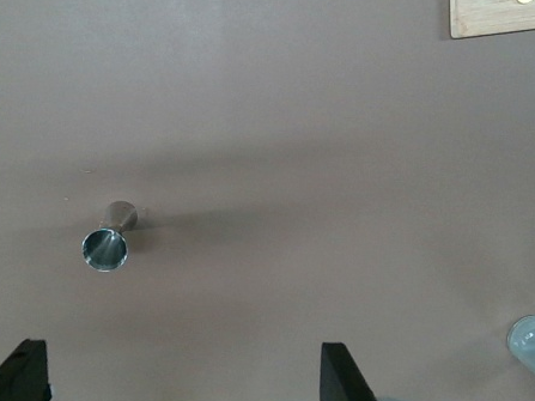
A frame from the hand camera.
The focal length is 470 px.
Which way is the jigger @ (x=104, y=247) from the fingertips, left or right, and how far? Left by 11.2cm.
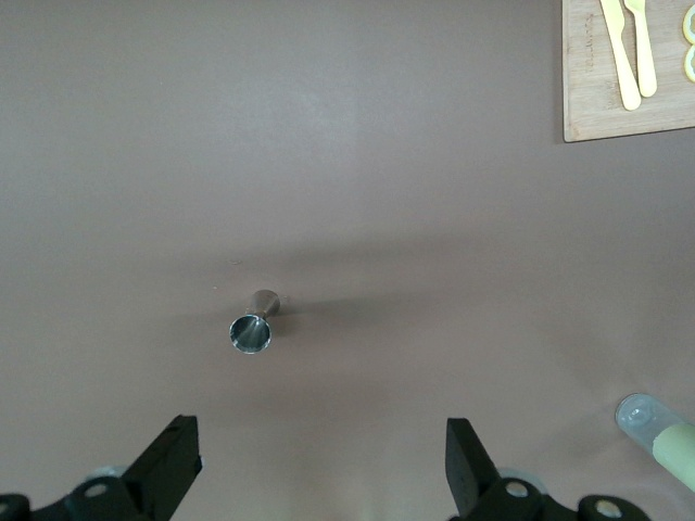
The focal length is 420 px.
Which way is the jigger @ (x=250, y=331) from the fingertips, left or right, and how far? Left by 11.2cm.
